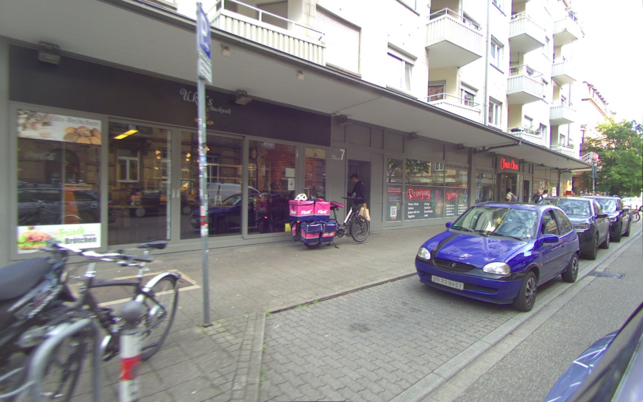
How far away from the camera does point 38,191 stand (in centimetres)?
539

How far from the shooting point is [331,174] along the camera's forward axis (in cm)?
932

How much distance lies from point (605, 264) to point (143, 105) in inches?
410

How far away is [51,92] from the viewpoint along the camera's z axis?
5.17 m

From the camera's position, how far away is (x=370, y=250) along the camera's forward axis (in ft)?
25.9

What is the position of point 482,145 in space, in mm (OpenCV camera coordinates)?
(7692, -2288, 15434)

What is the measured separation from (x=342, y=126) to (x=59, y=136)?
6584 millimetres

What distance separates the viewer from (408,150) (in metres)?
11.9

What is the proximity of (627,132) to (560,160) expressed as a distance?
35864 mm

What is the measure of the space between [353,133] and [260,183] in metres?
4.06

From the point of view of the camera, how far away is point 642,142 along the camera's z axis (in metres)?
46.1

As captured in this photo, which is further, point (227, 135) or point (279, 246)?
point (279, 246)

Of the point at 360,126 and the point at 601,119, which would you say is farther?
the point at 601,119

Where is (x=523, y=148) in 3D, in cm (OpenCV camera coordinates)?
(1029, -232, 1655)

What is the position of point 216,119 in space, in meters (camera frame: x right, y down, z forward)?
(-2.13, -1.57, 7.01)

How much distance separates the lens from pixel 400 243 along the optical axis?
8.90 metres

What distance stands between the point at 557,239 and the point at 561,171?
85.5 ft

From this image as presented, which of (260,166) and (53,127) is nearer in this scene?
(53,127)

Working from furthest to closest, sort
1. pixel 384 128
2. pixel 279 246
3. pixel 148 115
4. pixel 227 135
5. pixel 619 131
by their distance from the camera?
pixel 619 131 → pixel 384 128 → pixel 279 246 → pixel 227 135 → pixel 148 115

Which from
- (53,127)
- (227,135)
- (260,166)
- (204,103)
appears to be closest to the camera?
(204,103)

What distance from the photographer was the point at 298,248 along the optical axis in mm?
7678

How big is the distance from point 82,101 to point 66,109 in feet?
0.87

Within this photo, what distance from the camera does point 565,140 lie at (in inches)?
999
